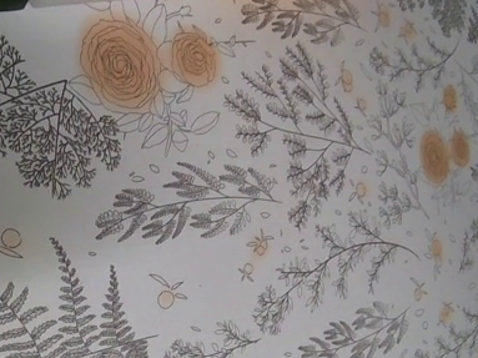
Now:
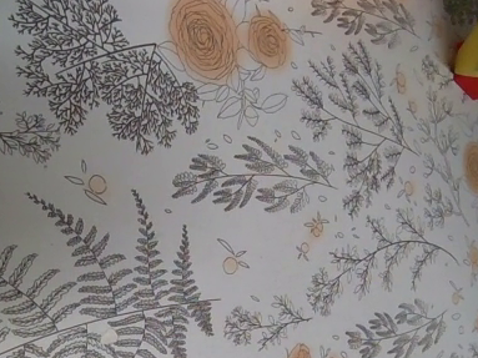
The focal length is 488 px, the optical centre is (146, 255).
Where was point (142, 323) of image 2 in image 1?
out of view
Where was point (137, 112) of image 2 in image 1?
[51, 156]
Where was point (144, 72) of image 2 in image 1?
[55, 113]
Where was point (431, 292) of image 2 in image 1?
[390, 292]
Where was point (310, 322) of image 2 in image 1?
[258, 343]
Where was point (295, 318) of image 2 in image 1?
[241, 342]
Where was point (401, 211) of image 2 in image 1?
[353, 214]
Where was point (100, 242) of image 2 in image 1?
[19, 297]
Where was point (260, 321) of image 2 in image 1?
[203, 350]
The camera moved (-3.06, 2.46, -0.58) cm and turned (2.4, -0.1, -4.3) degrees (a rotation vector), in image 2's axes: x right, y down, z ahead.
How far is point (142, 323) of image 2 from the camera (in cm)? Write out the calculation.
In image 1: out of view, so can't triangulate
Depth: about 19.4 cm
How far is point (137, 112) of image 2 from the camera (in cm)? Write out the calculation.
In image 1: (51, 156)
Lens distortion: small
Without the rotation = (51, 156) rotated by (-2.4, 0.1, 4.3) degrees = (59, 170)
Disparity in x = 59 - 137 = -78 px
Pixels from centre = 59 - 146 = -87 px
Depth = (focal length * move right - pixels from centre * move ahead) / disparity = (488 * (-3.06) - (-87) * (-0.58)) / (-78) = (-1493.28 - 50.46) / (-78) = -1543.74 / (-78) = 19.8 cm
